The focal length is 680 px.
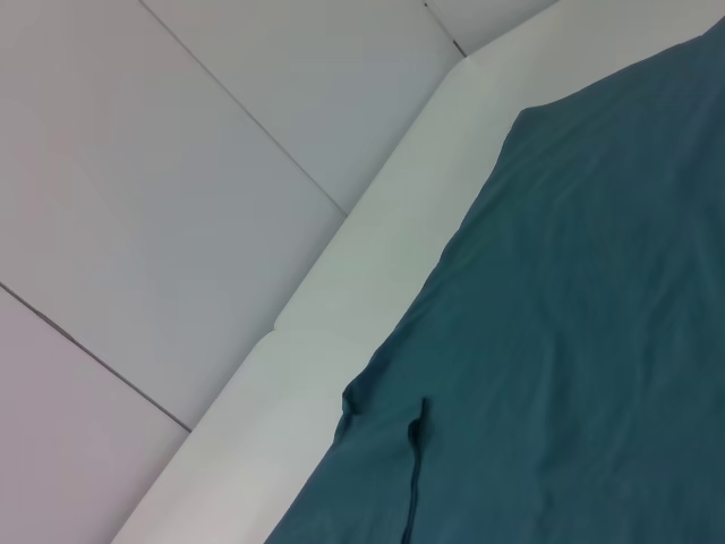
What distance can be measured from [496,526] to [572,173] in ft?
1.099

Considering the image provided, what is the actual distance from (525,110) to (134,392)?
1.861 ft

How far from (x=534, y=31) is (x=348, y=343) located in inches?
22.29

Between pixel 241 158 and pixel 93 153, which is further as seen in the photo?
pixel 241 158

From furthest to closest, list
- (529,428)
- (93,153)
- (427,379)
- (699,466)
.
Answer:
(93,153) → (427,379) → (529,428) → (699,466)

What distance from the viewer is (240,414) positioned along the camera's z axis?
77.5cm

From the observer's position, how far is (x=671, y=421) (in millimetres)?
344

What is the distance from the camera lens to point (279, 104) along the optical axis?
0.984 meters

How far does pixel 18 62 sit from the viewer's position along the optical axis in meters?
0.790

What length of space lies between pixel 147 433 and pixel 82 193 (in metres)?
0.300

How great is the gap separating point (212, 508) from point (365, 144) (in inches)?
23.89

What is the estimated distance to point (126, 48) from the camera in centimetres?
86.3

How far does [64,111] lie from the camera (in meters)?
0.816

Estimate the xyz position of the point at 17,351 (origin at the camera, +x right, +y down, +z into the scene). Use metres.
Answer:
(-0.391, 0.086, 0.772)

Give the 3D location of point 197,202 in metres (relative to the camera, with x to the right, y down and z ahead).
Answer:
(-0.225, -0.095, 0.903)

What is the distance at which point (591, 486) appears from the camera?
35.0 cm

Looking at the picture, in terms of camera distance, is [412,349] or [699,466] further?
[412,349]

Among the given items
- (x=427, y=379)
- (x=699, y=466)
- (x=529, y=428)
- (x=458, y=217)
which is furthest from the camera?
(x=458, y=217)

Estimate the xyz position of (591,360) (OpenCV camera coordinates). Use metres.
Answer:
(0.134, 0.052, 0.415)

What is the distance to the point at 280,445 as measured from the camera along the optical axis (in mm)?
649

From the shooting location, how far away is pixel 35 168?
795 mm

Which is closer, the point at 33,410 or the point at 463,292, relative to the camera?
the point at 463,292

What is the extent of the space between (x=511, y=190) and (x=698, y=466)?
387mm
